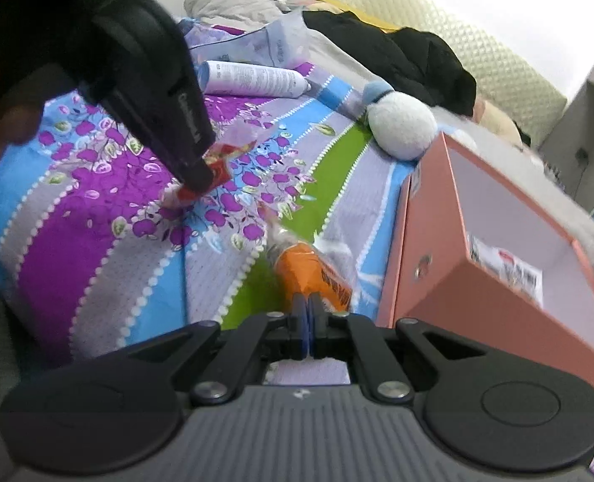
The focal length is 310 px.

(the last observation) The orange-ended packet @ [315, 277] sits 7 inches from the camera.
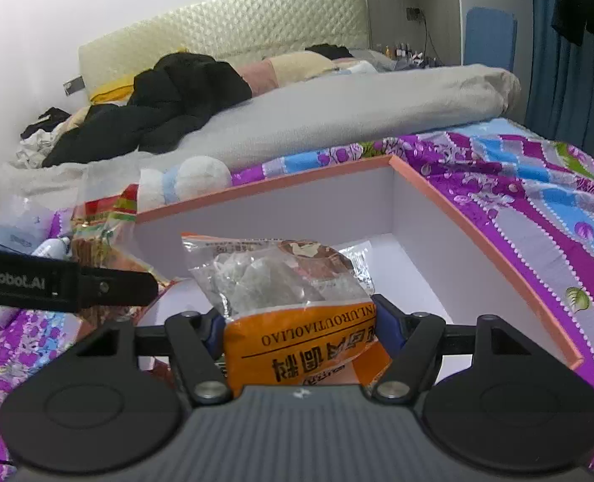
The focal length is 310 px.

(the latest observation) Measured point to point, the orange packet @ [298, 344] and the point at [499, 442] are 3 inches apart.
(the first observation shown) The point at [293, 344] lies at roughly 4 inches from the camera.
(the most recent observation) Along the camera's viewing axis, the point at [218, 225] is 14 inches out.
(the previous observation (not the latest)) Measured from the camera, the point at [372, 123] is 21 inches away.
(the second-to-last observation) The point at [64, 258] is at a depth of 8 inches.
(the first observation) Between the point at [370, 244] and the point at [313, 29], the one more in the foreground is the point at [370, 244].
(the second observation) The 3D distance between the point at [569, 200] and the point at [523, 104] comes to 78 inches.
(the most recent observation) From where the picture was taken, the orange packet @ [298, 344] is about 4 inches away.
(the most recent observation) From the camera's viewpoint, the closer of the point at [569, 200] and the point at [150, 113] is the point at [569, 200].
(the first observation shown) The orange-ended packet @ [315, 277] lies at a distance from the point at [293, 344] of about 3 inches.
